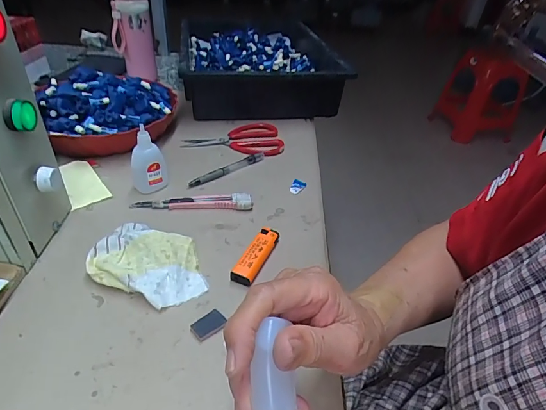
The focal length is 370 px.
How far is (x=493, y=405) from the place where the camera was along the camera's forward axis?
0.216m

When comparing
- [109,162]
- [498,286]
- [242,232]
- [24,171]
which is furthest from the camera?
[109,162]

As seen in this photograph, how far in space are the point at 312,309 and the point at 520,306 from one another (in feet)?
0.424

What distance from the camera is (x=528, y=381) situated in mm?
201

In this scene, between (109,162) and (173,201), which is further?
(109,162)

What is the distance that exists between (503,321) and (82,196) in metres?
0.456

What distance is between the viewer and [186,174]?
53.3 centimetres

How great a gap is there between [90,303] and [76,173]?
0.210 metres

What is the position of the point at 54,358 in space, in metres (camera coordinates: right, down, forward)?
(-0.182, 0.128, 0.307)

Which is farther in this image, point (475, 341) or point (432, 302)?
point (432, 302)

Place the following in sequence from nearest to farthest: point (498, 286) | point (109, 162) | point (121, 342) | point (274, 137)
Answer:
point (498, 286), point (121, 342), point (109, 162), point (274, 137)

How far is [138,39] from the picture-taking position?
77.0cm

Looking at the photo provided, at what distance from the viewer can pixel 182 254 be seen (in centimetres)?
38.6

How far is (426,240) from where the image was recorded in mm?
383

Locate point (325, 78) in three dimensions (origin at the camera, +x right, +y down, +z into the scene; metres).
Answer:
(0.091, -0.221, 0.643)

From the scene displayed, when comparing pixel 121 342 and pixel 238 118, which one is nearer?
pixel 121 342

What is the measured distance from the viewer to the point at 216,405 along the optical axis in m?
0.285

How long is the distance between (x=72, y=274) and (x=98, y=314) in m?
0.066

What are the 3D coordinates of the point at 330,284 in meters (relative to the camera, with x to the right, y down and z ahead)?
(0.035, 0.048, 0.223)

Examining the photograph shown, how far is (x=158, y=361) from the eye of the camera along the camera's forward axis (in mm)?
310

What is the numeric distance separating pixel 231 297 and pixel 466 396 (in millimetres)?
215

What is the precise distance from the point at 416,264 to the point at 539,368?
0.152 meters

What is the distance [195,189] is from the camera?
50.4 centimetres
